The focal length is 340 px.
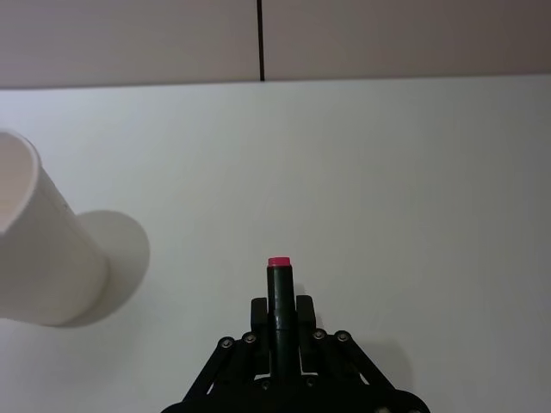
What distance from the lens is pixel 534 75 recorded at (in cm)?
32.7

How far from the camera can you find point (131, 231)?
242mm

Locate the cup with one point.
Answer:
(43, 249)

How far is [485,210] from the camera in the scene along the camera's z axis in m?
0.261

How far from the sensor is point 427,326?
224mm

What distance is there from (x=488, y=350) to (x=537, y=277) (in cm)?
6.9

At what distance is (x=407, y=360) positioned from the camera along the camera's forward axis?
0.216 meters

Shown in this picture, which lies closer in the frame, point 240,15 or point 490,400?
point 490,400

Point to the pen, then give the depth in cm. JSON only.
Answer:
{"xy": [277, 279], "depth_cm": 15.4}

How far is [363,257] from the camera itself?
24.1 cm

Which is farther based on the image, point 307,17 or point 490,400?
point 307,17

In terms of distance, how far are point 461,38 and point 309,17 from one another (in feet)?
0.493

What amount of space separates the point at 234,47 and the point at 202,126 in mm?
93

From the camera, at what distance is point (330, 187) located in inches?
10.37

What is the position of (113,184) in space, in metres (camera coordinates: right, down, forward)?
(-0.122, -0.017, 0.256)

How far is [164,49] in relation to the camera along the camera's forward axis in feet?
1.040

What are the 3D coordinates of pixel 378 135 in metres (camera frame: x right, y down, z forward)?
(0.088, -0.060, 0.285)

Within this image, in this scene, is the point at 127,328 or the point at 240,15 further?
the point at 240,15

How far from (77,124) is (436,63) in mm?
344
